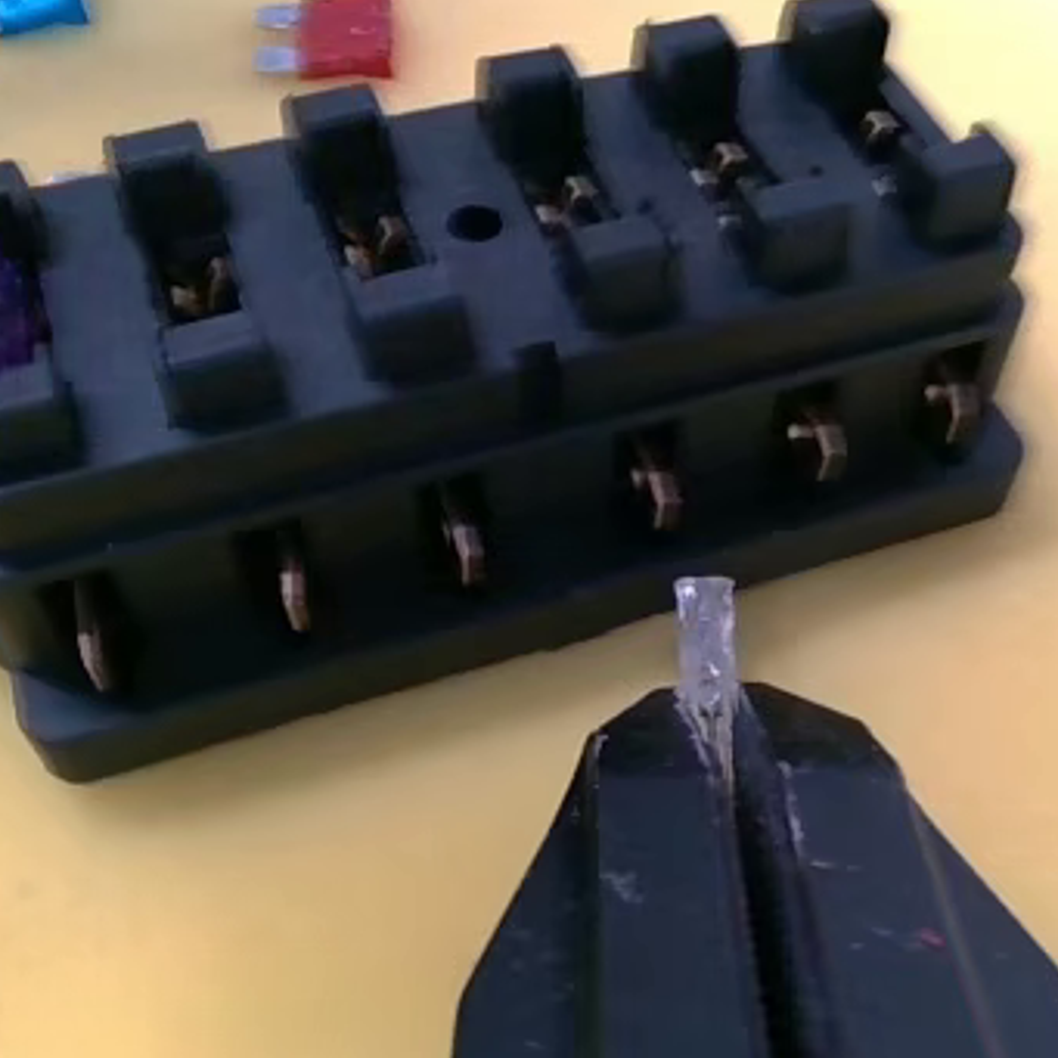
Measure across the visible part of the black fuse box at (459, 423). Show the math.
Physical size: about 5.3 cm
Edge pixels: (392, 120), (510, 653)
Apparent size = sqrt((510 - 392)^2 + (653 - 120)^2) = 546 px
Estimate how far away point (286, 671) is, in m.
0.108
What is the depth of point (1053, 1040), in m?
0.062
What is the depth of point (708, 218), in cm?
11.0
